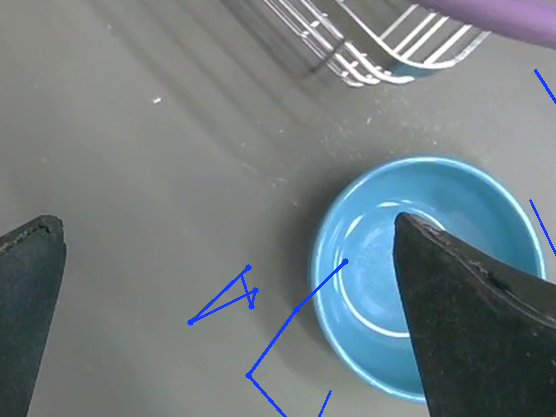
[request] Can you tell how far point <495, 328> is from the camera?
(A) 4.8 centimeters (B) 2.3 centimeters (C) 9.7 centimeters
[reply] C
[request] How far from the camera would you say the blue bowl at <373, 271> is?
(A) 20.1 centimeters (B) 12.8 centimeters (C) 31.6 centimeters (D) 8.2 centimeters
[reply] C
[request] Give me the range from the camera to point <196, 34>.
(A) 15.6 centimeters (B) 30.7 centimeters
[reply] B
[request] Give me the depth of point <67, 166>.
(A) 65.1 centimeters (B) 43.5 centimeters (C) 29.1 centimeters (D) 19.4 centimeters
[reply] C
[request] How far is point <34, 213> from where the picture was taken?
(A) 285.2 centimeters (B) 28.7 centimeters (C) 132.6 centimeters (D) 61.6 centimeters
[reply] B
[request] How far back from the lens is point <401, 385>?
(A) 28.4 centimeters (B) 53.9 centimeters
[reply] A
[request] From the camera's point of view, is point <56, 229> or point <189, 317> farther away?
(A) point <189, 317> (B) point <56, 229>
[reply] A
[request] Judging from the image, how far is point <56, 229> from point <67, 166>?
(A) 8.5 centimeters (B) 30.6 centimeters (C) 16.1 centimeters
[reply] C
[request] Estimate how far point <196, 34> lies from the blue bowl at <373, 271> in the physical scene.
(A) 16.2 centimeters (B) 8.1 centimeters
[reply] A
